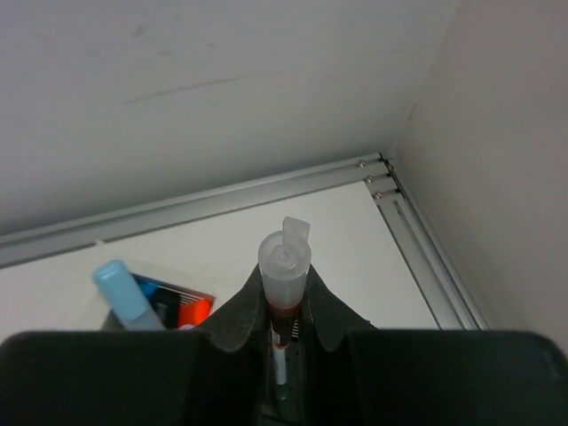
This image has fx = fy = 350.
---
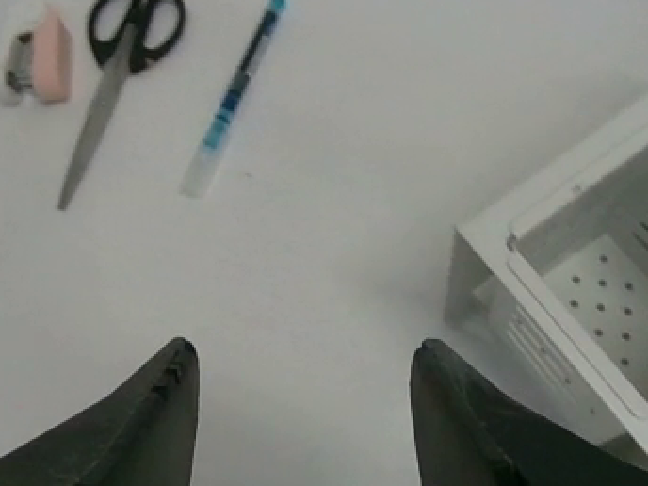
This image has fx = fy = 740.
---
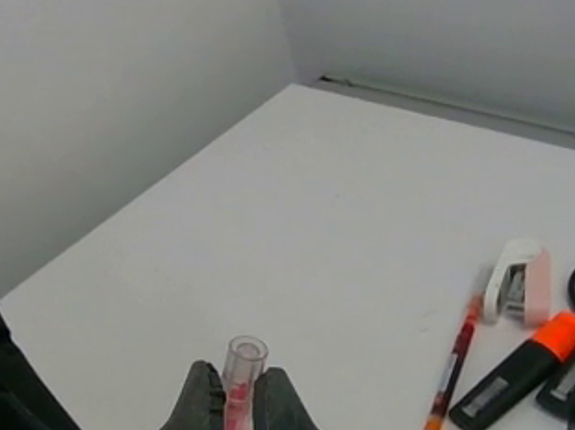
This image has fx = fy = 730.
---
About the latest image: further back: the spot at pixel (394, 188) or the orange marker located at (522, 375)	spot at pixel (394, 188)
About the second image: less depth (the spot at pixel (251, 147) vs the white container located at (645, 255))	white container located at (645, 255)
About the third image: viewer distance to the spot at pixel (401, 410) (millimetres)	461
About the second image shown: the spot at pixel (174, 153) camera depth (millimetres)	436
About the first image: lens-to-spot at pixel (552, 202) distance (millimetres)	346
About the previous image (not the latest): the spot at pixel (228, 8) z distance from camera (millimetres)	469
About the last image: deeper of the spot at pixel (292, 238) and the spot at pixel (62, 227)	spot at pixel (62, 227)
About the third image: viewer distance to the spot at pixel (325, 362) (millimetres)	508
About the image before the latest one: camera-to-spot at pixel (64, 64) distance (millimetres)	454
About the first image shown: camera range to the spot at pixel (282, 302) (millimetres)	105
